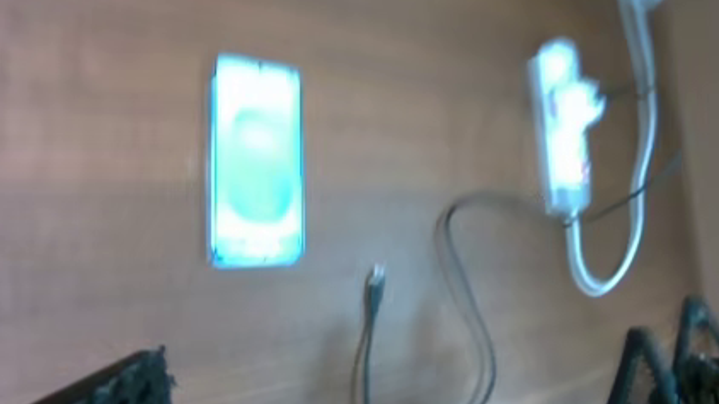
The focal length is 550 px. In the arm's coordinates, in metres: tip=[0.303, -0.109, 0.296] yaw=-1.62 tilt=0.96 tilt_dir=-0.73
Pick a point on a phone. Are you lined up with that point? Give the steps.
Phone: at (256, 130)
Where the gripper would land if lowered straight down: (77, 328)
Offset right in the picture: about 0.096 m
Offset up in the picture: about 0.144 m
Picture right, in the arm's axes = (cos(yaw), sin(yaw)) = (cos(-1.62), sin(-1.62)) = (-0.049, -0.999)
Picture up, in the arm's axes = (-sin(yaw), cos(yaw)) = (0.999, -0.049)
Move = offset right * picture right + offset up * picture up = 0.096 * (-0.049, -0.999) + 0.144 * (0.999, -0.049) = (0.139, -0.103) m
Target = tip + move = (0.303, -0.109) + (0.139, -0.103) = (0.442, -0.212) m
Distance to move = sqrt(0.139^2 + (-0.103)^2) = 0.173 m
Lined up (within 0.02 m)? 0.173 >= 0.02, so no
